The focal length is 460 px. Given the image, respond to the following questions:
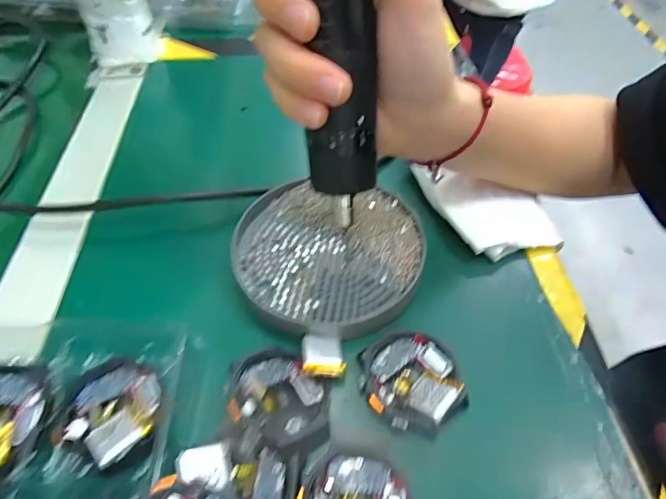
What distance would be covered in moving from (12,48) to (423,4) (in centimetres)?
52.9

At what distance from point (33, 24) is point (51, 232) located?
344mm

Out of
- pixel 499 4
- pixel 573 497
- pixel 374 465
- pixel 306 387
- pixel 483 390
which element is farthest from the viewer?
pixel 499 4

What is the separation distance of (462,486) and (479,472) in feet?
0.050

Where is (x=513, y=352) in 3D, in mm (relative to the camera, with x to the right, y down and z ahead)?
(129, 73, 329)

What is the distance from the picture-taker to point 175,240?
0.328 m

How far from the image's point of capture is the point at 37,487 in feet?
0.628

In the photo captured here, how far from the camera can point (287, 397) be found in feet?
0.747

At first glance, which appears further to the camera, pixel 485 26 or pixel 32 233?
pixel 485 26

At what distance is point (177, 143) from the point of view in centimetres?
54.1

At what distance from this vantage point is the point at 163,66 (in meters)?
0.443

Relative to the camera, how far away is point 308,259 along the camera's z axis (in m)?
0.281

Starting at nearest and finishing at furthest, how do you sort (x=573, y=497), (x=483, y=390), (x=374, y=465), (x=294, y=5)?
(x=294, y=5), (x=374, y=465), (x=573, y=497), (x=483, y=390)

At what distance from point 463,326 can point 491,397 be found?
5.2 cm

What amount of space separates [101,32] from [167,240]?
230mm

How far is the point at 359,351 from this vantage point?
0.248m

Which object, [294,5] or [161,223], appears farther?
[161,223]

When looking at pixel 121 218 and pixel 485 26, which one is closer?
pixel 121 218

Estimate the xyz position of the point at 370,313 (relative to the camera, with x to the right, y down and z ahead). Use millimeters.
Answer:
(21, 36, 258)

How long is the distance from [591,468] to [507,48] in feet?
2.539

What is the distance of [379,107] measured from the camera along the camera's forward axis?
0.220m

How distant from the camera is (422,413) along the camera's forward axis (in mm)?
216

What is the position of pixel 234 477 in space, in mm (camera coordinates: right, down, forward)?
(-45, 104, 210)
